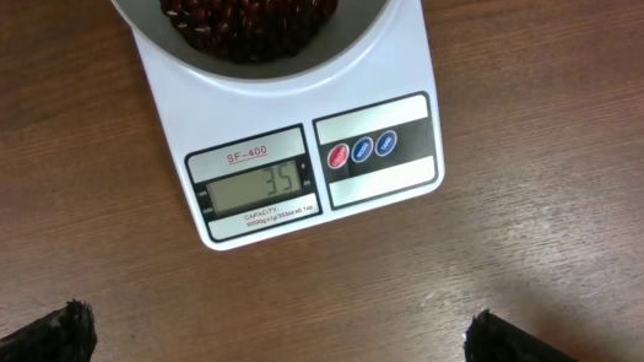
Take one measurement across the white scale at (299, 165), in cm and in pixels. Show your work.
Real span: about 15.2 cm
Edge pixels: (158, 110), (431, 61)
Apparent span = sqrt((431 - 158)^2 + (110 - 61)^2) = 277 px
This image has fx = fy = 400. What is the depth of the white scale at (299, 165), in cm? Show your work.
Distance = focal length * real span / apparent span = 400 * 15.2 / 277 = 21.9 cm
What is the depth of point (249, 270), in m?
0.257
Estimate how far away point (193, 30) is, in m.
0.182
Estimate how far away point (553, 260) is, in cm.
27.9
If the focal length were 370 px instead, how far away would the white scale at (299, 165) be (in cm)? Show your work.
Distance = focal length * real span / apparent span = 370 * 15.2 / 277 = 20.3 cm
